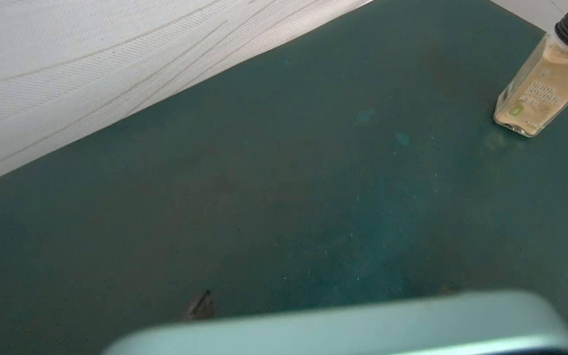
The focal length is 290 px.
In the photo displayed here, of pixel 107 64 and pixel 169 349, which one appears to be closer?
pixel 169 349

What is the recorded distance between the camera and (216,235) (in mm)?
238

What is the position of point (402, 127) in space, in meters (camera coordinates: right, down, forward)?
(0.119, -0.047, 0.275)

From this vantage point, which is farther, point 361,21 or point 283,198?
point 361,21

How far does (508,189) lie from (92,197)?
349 mm

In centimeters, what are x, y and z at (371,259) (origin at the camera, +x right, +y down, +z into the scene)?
(6.7, 5.7, 22.1)

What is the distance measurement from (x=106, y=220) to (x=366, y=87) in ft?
0.843

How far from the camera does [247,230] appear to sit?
0.238 meters

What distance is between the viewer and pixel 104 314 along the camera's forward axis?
219mm

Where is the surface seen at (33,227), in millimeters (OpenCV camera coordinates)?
(-180, 32, 250)

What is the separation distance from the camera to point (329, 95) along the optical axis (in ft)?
0.978

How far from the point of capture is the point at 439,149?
26.1 cm

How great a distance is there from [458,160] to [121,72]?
31.7 centimetres

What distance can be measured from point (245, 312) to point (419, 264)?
12.8 centimetres

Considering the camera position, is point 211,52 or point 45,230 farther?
point 211,52

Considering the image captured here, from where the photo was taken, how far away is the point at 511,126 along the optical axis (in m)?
0.262

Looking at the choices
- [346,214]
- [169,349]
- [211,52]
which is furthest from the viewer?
[211,52]

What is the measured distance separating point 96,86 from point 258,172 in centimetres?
15.7

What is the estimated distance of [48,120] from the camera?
272 mm

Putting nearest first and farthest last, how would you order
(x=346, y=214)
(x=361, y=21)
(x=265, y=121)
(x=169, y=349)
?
(x=169, y=349) → (x=346, y=214) → (x=265, y=121) → (x=361, y=21)

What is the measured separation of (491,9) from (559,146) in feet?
0.748

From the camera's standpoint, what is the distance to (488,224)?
0.225m

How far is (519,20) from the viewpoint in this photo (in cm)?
34.7
